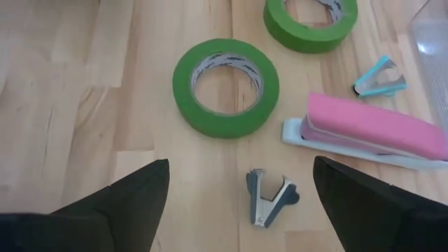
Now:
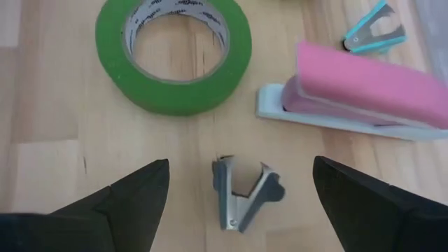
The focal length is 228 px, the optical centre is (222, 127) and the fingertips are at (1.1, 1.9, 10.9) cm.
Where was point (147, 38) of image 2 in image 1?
[203, 82]
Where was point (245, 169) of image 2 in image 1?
[271, 180]
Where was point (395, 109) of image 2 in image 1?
[384, 141]
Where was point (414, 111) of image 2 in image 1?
[400, 143]
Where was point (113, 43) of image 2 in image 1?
[183, 86]
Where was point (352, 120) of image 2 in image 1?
[357, 149]
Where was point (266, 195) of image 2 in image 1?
[285, 200]
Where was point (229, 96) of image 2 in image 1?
[261, 125]
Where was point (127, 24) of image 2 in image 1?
[193, 73]
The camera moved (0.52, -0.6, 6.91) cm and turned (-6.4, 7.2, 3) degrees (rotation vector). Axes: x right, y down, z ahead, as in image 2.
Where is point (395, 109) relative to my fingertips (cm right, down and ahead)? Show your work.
Match in image 1: (384, 141)
Lens distortion: small
Corrected for the turn = (384, 141) rotated by (6.4, -7.2, -3) degrees = (344, 108)
Shift in x = 344 − 395 = -51 px
Pixels from centre = 344 − 222 = 122 px
Depth = (focal length × move right − pixels from centre × move ahead) ÷ shift = (228 × 0.52 − 122 × 6.91) ÷ (-51) = (118.56 − 843.02) ÷ (-51) = -724.46 ÷ (-51) = 14.2 cm
Right of the camera ≈ 11.0 cm
Down from the camera ≈ -1.1 cm
Offset = (right, down, depth) − fingertips = (11.0, -1.1, 14.2) − (1.1, 1.9, 10.9) = (9.9, -3.0, 3.3) cm
Between the fingers? no
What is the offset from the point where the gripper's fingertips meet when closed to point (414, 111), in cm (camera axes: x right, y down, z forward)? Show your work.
Match in image 1: (400, 143)
Lens distortion: small
Corrected for the turn = (400, 143) rotated by (6.4, -7.2, -3) degrees = (358, 109)
Shift in x = 358 − 414 = -56 px
Pixels from centre = 358 − 222 = 136 px
Depth = (focal length × move right − pixels from centre × move ahead) ÷ shift = (228 × 0.52 − 136 × 6.91) ÷ (-56) = (118.56 − 939.76) ÷ (-56) = -821.2 ÷ (-56) = 14.7 cm
Right of the camera ≈ 12.6 cm
Down from the camera ≈ -1.0 cm
Offset = (right, down, depth) − fingertips = (12.6, -1.0, 14.7) − (1.1, 1.9, 10.9) = (11.5, -2.9, 3.8) cm
Between the fingers? no
